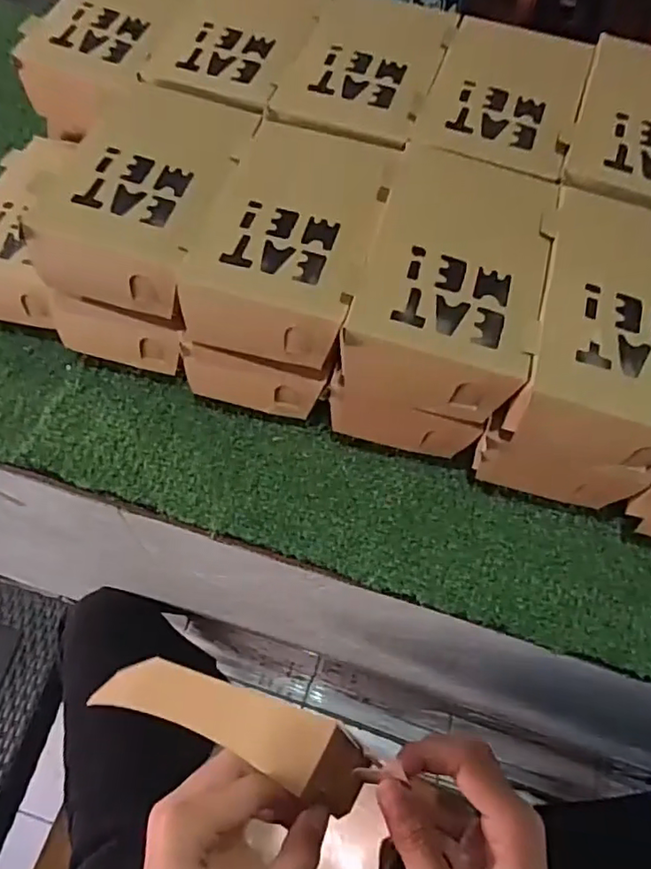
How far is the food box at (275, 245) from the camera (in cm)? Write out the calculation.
Endpoints: (318, 131), (241, 355)
True span: about 13.7 cm
Span in the image = sqrt((318 - 241)^2 + (355 - 131)^2) = 237 px
Focal length: about 590 px
Distance from the camera = focal length * true span / span in the image = 590 * 13.7 / 237 = 34.1 cm
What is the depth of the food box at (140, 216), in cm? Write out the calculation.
Endpoints: (177, 91), (86, 300)
True span: about 14.0 cm
Span in the image = sqrt((177 - 86)^2 + (300 - 91)^2) = 228 px
Distance from the camera = focal length * true span / span in the image = 590 * 14.0 / 228 = 36.2 cm
